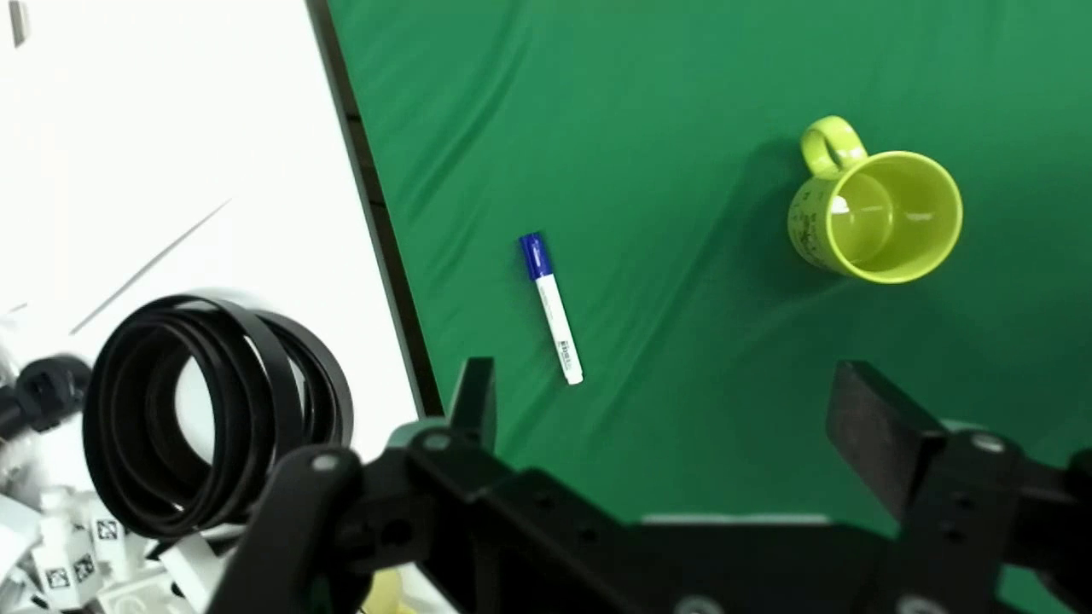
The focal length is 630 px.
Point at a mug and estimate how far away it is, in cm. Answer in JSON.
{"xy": [877, 205], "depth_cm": 48.9}
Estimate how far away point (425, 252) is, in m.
0.534
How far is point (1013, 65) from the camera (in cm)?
47.5
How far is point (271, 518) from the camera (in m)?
0.094
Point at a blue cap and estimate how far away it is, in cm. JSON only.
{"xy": [540, 269], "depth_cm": 51.0}
